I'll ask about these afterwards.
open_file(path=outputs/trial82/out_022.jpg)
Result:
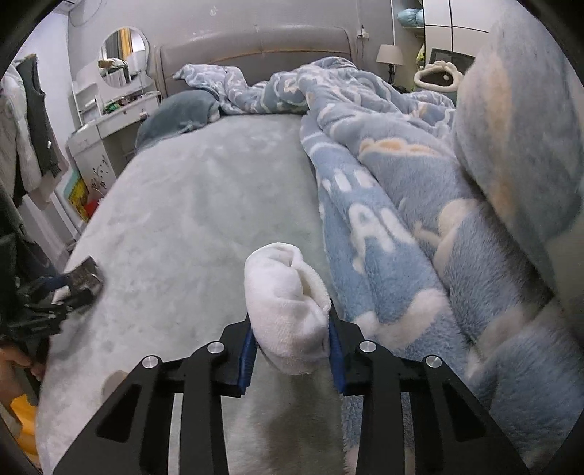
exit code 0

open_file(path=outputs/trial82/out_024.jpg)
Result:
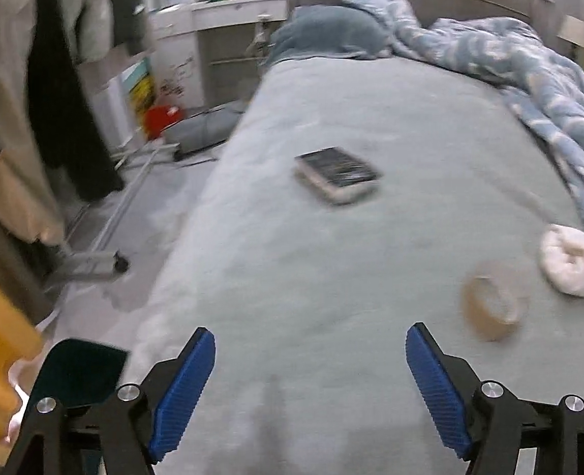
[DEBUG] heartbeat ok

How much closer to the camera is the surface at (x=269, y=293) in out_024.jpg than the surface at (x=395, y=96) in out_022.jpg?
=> 0.322m
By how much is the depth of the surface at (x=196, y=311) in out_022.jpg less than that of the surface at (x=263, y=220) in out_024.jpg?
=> 0.098m
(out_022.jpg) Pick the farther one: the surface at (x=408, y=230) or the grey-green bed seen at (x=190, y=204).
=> the grey-green bed seen at (x=190, y=204)
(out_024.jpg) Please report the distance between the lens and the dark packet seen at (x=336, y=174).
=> ~0.284m
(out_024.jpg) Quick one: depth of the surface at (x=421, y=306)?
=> ~0.191m
